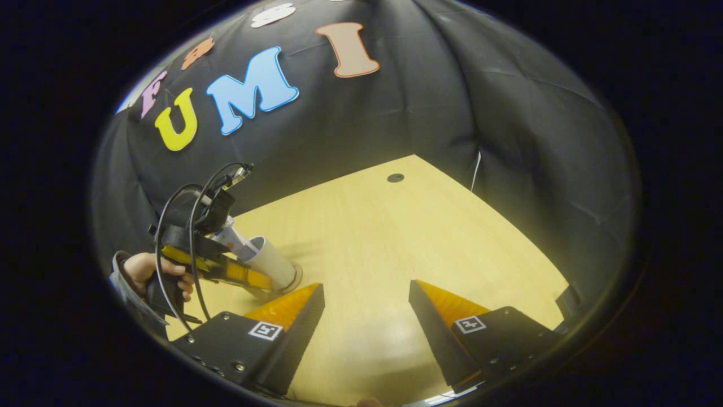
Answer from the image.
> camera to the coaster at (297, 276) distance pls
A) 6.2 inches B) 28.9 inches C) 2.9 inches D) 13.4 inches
D
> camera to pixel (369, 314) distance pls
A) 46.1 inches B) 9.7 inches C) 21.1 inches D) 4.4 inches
B
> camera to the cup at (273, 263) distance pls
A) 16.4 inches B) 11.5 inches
B
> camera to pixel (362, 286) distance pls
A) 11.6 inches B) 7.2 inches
A
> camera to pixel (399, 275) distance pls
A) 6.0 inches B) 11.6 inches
B
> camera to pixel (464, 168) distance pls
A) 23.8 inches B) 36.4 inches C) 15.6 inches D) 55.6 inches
A
